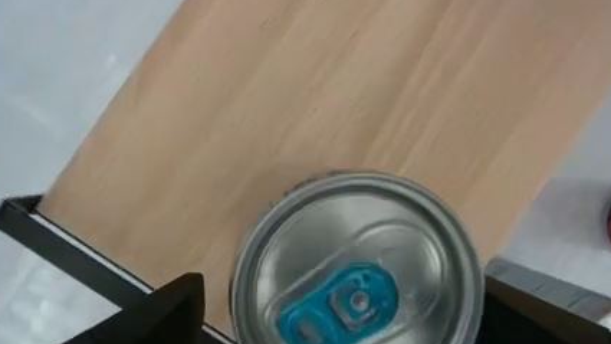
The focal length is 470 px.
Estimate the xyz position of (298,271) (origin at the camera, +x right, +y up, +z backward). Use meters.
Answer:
(-0.002, -0.020, -0.093)

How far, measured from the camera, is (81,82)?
1.126ft

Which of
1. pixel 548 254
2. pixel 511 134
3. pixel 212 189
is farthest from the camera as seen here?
pixel 548 254

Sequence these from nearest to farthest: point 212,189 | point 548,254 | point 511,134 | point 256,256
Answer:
1. point 256,256
2. point 212,189
3. point 511,134
4. point 548,254

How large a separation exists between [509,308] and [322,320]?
3.5 cm

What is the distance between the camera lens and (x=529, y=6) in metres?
0.238

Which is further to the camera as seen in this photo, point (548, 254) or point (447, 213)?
point (548, 254)

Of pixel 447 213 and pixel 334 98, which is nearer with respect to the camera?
pixel 447 213

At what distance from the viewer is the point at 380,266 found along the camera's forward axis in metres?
0.093

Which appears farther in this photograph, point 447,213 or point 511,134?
point 511,134

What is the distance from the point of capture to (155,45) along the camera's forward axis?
8.31 inches

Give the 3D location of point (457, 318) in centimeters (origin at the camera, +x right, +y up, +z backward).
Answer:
(3.1, -3.0, -9.5)

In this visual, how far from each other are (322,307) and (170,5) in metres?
0.319

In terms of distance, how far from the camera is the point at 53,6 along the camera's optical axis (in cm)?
34.0

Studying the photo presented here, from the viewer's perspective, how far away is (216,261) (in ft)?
0.707

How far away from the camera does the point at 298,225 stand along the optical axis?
0.304ft

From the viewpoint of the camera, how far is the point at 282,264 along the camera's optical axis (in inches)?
3.64

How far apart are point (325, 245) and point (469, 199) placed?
0.161 m

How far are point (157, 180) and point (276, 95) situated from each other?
2.66 inches

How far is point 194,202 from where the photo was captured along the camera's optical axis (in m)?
0.214

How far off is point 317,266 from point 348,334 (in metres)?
0.015

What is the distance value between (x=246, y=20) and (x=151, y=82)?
51mm

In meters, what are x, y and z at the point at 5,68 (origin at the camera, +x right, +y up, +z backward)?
(-0.220, 0.076, -0.335)
